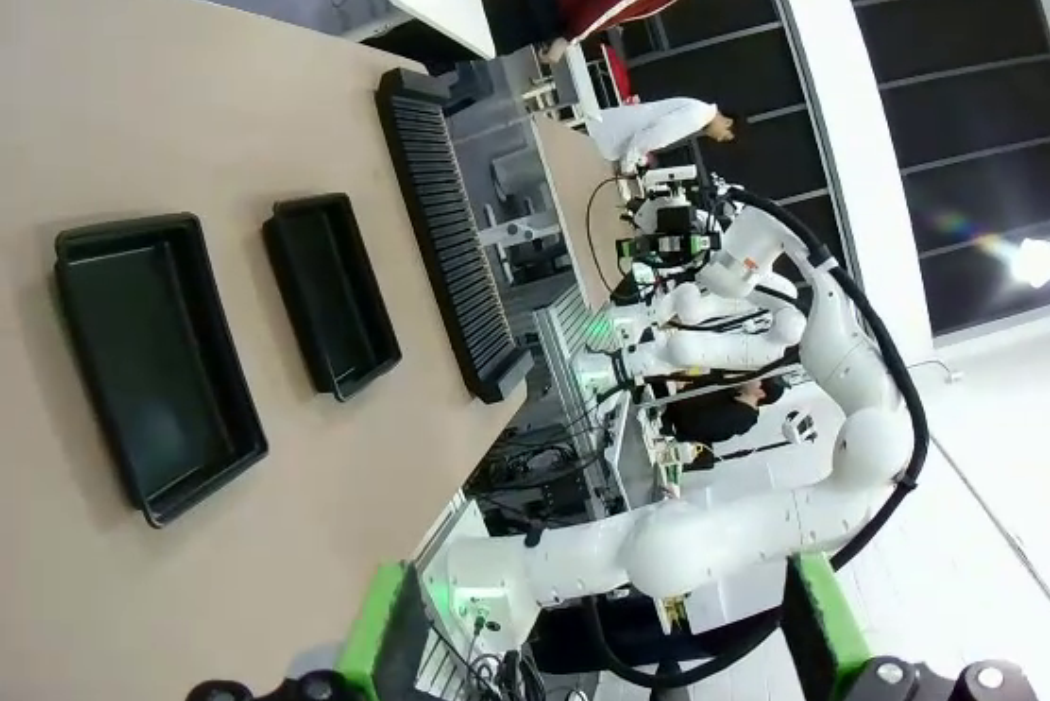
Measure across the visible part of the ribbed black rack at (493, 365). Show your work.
Real span ~ 48.2 cm
Edges: (401, 70), (505, 396)
Apparent span = sqrt((505 - 401)**2 + (396 - 70)**2) = 342 px
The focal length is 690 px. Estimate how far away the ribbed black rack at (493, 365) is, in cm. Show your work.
Depth = focal length * real span / apparent span = 690 * 48.2 / 342 = 97.2 cm
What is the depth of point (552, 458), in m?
2.19
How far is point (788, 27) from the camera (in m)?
4.59
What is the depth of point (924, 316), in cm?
501.0
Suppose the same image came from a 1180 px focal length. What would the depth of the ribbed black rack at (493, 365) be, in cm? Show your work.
Depth = focal length * real span / apparent span = 1180 * 48.2 / 342 = 166.3 cm
